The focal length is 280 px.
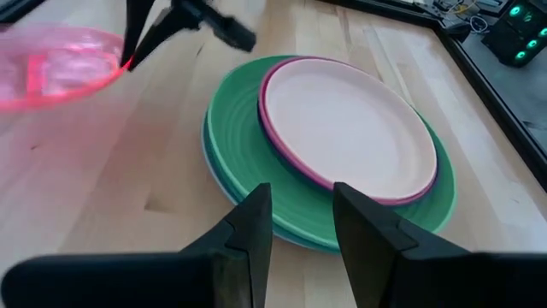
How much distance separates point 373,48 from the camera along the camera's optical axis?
515mm

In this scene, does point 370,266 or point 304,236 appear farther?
point 304,236

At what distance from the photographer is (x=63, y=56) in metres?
0.33

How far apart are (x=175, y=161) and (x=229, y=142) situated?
62 millimetres

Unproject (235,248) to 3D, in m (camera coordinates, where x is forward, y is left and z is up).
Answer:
(0.060, 0.008, -0.020)

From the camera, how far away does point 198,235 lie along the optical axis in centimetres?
22.9

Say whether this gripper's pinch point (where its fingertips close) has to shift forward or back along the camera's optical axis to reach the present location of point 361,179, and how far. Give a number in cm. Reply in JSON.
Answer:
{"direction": "forward", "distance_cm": 13.0}

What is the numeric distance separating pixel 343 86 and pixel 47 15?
1.332ft

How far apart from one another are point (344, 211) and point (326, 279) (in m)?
0.16

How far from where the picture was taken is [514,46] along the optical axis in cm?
275.8

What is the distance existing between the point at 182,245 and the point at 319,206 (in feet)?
0.37

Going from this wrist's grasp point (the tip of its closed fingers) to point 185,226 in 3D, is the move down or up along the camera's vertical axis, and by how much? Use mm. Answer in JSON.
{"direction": "down", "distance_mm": 42}

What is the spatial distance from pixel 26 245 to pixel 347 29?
0.56 meters

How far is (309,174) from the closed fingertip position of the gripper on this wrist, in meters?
0.11

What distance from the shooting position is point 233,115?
0.892 feet

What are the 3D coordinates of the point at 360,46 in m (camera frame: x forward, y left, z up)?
(0.509, -0.159, 0.197)

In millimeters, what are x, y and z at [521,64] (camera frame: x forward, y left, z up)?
(2803, -2528, 910)

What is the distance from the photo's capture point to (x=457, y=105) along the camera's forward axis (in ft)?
1.48

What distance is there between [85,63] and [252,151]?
0.24 meters

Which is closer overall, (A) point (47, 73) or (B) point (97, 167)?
(B) point (97, 167)

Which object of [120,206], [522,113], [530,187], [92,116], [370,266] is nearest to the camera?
[370,266]

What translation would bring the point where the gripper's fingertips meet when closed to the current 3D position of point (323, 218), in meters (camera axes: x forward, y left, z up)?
(0.102, -0.027, -0.030)

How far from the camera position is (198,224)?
0.23m

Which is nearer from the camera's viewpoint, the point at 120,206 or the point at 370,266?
the point at 370,266

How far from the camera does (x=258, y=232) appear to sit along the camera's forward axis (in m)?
0.07

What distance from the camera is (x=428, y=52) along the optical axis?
556 mm

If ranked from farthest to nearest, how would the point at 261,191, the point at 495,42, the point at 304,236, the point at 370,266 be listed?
the point at 495,42 → the point at 304,236 → the point at 261,191 → the point at 370,266
